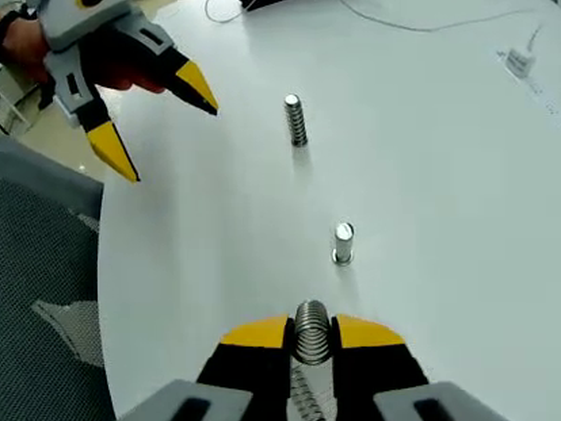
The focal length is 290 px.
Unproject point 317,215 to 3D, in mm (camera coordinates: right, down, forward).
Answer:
(31, 5, 240)

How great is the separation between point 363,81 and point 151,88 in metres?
0.23

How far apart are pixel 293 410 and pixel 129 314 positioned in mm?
166

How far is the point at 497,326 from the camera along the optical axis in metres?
0.17

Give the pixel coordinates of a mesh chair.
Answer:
(38, 294)

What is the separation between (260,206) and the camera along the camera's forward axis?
253 mm

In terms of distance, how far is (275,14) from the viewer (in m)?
0.41

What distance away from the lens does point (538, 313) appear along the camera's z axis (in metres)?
0.16

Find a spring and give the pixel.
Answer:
[309, 333]

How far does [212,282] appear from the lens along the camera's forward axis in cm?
23.1

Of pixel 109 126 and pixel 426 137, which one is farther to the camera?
pixel 426 137

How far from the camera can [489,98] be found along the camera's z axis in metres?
0.26

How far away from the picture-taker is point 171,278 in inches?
9.39

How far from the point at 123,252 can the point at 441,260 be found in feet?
0.96

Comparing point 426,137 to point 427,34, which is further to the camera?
point 427,34

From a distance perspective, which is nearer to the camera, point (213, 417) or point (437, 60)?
point (213, 417)

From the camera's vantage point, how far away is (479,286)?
7.34 inches

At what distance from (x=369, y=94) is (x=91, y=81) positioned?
27.8 centimetres

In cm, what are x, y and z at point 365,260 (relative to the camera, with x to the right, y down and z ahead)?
(6.6, 4.1, 21.7)
